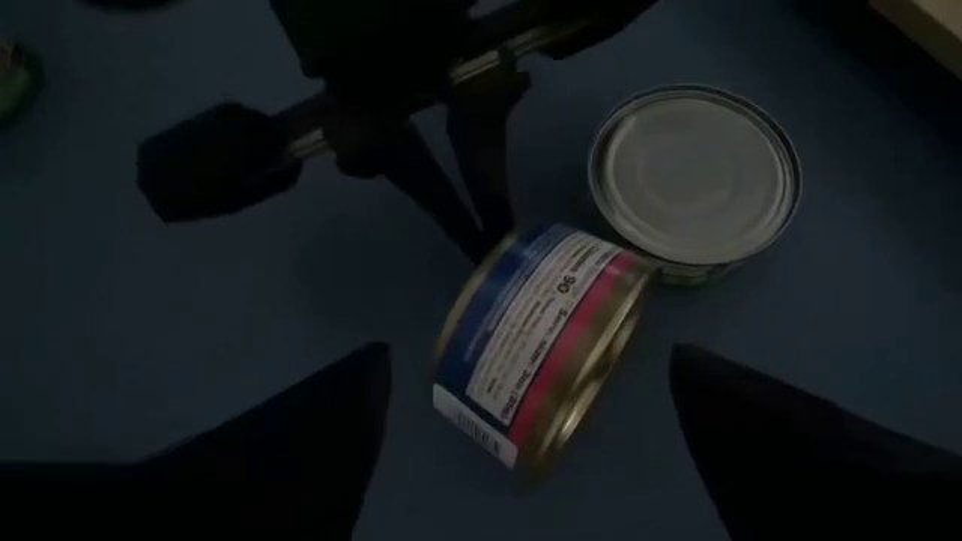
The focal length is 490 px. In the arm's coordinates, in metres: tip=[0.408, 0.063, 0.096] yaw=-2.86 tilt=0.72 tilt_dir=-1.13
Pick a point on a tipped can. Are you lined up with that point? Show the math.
Tipped can: at (537, 346)
Where the gripper would land if lowered vertically: (535, 375)
Error right in the picture ≈ 0.000 m
Error up in the picture ≈ 0.008 m
Picture right, in the arm's axes = (cos(yaw), sin(yaw)) = (cos(-2.86), sin(-2.86)) = (-0.961, -0.278)
Picture up, in the arm's axes = (-sin(yaw), cos(yaw)) = (0.278, -0.961)
Move = error right × picture right + error up × picture up = 0.000 × (-0.961, -0.278) + 0.008 × (0.278, -0.961) = (0.002, -0.008) m
Goal = tip + move = (0.408, 0.063) + (0.002, -0.008) = (0.410, 0.055) m
Distance to move = √(0.002² + (-0.008)²) = 0.008 m
Lined up (within 0.02 m)? 0.008 < 0.02, so yes
